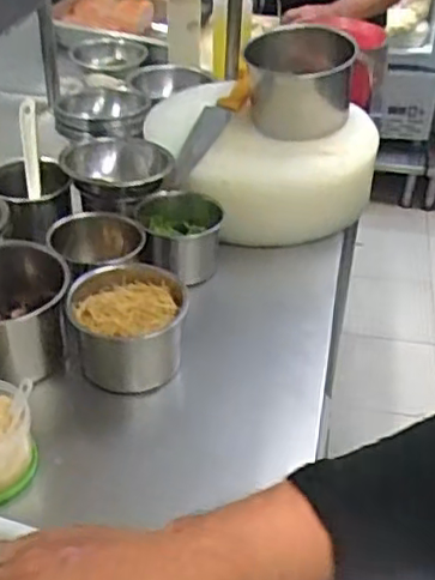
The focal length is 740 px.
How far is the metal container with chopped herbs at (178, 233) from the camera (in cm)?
97.8
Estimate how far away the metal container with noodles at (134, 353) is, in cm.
83.8
